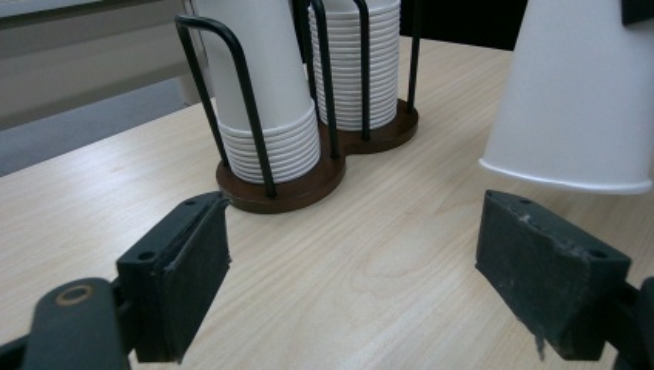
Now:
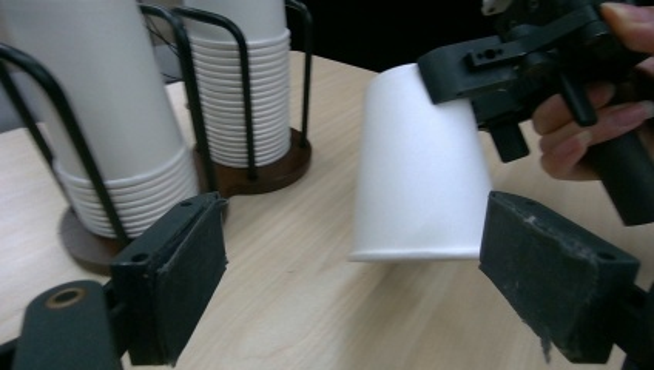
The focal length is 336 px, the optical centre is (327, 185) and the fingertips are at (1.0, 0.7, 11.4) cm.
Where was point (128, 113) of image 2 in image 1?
[277, 72]
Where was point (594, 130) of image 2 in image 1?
out of view
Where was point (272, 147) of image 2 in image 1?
[384, 110]
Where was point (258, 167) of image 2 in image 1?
[370, 129]
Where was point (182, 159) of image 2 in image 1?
[311, 116]
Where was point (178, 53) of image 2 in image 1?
[315, 21]
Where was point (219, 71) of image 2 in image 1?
[341, 41]
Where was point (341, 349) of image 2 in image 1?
[463, 275]
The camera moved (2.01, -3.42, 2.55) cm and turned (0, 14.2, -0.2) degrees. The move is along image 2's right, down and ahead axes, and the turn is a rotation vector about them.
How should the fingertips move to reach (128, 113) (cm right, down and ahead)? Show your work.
Match in image 1: (277, 72)
Lens distortion: small
With the camera's turn undone = (277, 72) rotated by (0, -14.2, 0.2) degrees = (187, 64)
Disparity in x = 187 - 128 = 59 px
Pixels from centre = 187 - 327 = -140 px
Depth = (focal length * move right - pixels from centre * move ahead) / disparity = (336 * 2.01 - (-140) * 2.55) / 59 = (675.36 - (-357)) / 59 = 1032.36 / 59 = 17.5 cm
Right of the camera = (x - centre x) * depth / focal length = (128 - 327) * 17.5 / 336 = -10.4 cm
Down from the camera = (y - centre y) * depth / focal length = (113 - 185) * 17.5 / 336 = -3.8 cm
From the fingertips = (right, down, depth) - fingertips = (-10.4, -3.8, 17.5) - (1.0, 0.7, 11.4) = (-11.4, -4.5, 6.1) cm
Between the fingers? no
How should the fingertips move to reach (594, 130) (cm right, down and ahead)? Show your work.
Match in image 1: out of view, so can't triangulate
Depth: about 17.7 cm
Right of the camera: about 14.3 cm
Down from the camera: about -3.0 cm
From the fingertips = (right, down, depth) - fingertips = (14.3, -3.0, 17.7) - (1.0, 0.7, 11.4) = (13.3, -3.7, 6.3) cm
Between the fingers? no
